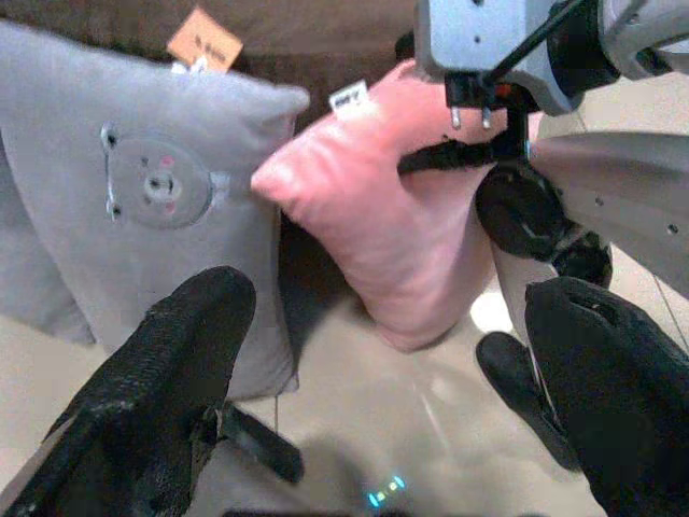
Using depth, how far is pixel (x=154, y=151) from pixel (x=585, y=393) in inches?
12.5 in
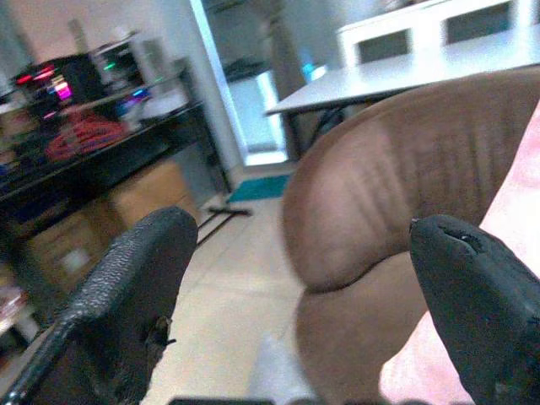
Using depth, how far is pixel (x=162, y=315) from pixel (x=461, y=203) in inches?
32.9 in
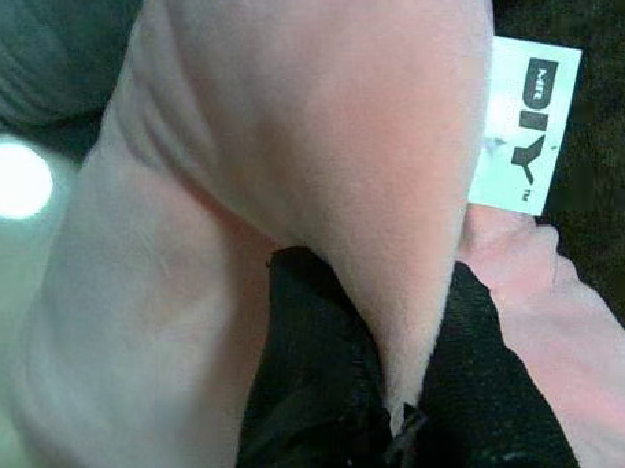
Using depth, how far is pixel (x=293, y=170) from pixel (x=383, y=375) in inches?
1.2 in
